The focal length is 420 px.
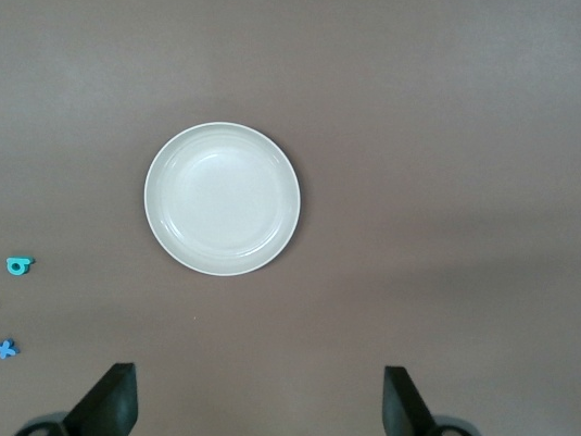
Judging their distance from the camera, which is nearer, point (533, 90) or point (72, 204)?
point (533, 90)

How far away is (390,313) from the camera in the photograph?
23.34 inches

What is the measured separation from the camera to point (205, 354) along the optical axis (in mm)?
609

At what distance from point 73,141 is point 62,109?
0.04m

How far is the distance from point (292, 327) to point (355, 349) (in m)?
0.10

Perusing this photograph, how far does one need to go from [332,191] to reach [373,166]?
0.202 feet

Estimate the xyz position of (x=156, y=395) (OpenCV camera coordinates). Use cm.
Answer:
(-20.0, 26.5, 62.3)

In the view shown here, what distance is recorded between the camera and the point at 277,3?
1.682 feet

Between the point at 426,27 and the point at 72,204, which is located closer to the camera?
the point at 426,27

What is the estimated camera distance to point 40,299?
0.59 metres

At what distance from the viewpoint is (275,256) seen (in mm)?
553

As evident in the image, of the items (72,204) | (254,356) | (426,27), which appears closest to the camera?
(426,27)

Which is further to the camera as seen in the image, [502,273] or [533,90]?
[502,273]

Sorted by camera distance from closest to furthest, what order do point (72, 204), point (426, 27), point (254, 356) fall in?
point (426, 27)
point (72, 204)
point (254, 356)

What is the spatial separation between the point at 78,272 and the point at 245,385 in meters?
0.29

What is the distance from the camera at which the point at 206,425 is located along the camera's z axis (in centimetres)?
63.2

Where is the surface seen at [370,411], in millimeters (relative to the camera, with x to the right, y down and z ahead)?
(121, 291, 625)

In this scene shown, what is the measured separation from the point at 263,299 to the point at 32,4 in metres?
0.47

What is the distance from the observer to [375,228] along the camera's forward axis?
56.8 cm

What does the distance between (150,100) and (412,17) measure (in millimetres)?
342

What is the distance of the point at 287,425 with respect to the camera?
0.63 meters

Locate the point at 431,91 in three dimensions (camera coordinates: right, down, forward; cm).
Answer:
(17.9, -16.0, 53.2)

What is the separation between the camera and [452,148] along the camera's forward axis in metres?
0.55
